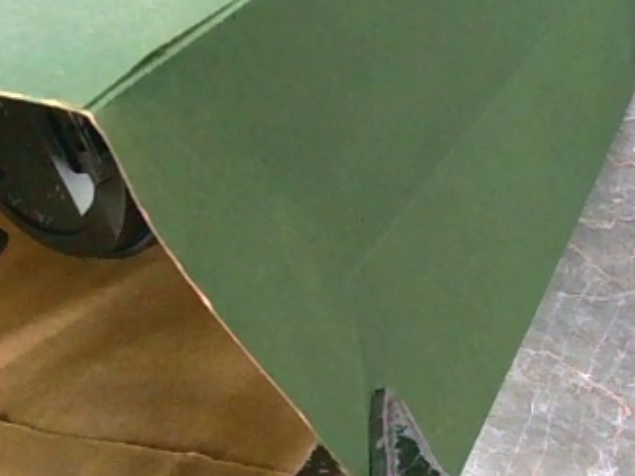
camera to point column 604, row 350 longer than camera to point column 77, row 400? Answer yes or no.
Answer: yes
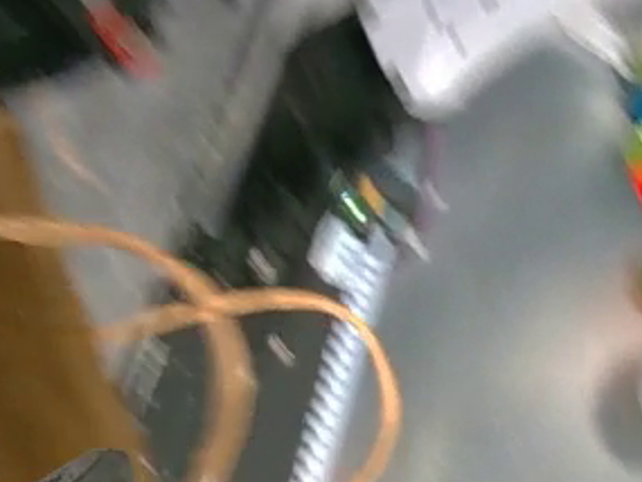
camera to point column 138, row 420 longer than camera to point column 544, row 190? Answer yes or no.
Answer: no
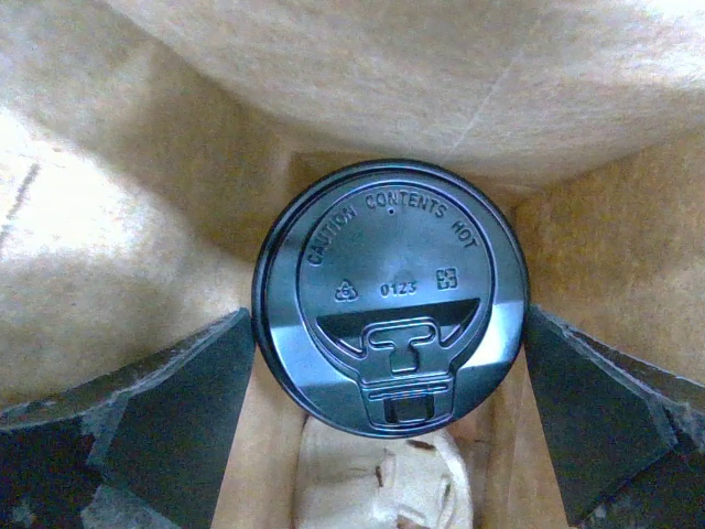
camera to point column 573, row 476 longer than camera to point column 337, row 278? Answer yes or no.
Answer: no
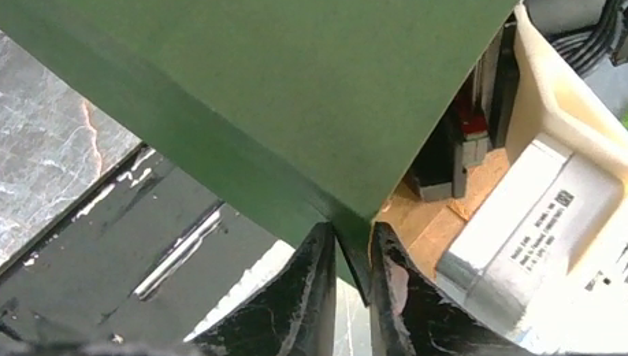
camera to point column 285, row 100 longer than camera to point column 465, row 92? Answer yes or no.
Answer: no
